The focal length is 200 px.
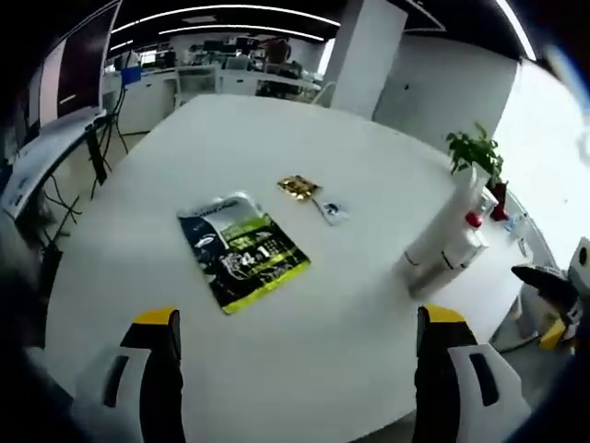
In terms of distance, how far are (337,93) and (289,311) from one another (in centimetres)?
291.2

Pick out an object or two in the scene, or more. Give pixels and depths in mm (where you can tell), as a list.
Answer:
- green sachet (241,253): 222 mm
- potted plant (477,152)
- small gold packet (298,187): 342 mm
- tiny sachet (333,211): 318 mm
- counter (184,157): 338 mm

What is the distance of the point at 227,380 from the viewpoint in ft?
0.402

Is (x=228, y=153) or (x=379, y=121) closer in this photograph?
(x=228, y=153)

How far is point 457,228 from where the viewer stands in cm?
17.8

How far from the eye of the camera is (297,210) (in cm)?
30.0

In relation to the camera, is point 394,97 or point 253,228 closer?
point 253,228

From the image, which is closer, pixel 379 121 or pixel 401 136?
pixel 401 136

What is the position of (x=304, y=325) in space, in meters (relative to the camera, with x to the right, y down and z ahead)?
(0.006, 0.107, 0.181)

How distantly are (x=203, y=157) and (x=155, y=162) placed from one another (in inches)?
4.24

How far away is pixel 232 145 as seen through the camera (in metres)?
0.407

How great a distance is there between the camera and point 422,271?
21.5cm

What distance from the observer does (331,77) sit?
2283 millimetres

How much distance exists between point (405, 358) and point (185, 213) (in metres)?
0.343

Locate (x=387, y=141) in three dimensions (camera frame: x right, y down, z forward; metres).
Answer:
(0.410, -0.369, 0.785)

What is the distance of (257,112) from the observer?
2.097 feet

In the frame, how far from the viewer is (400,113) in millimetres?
2562

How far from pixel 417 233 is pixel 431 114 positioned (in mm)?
2895
